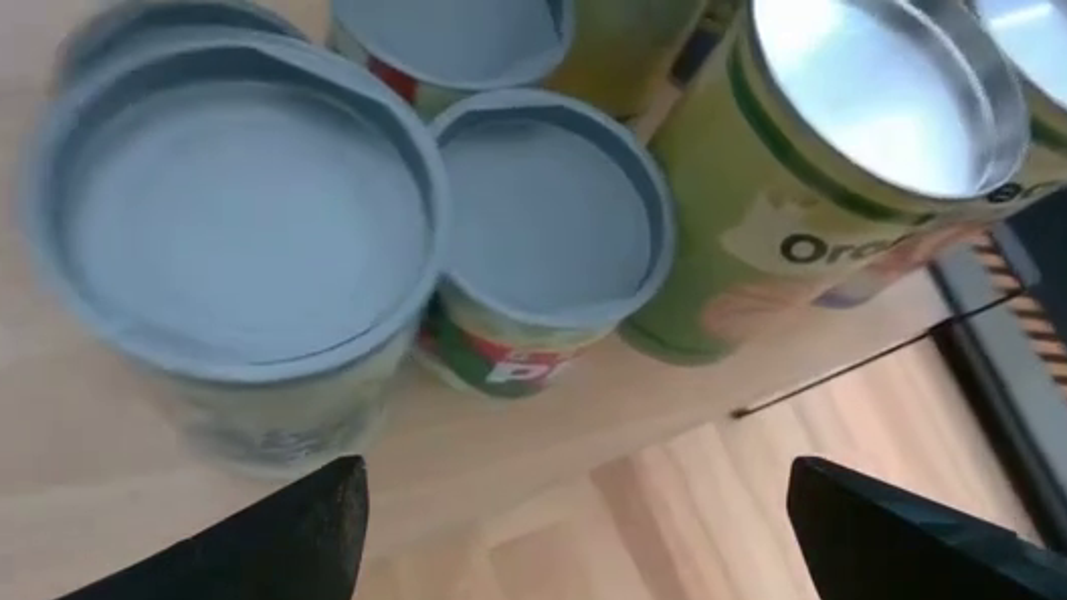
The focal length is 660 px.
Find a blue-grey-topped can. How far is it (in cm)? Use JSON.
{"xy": [237, 211], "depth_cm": 11.0}
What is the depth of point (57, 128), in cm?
9.8
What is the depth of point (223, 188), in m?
0.110
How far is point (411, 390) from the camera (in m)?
0.188
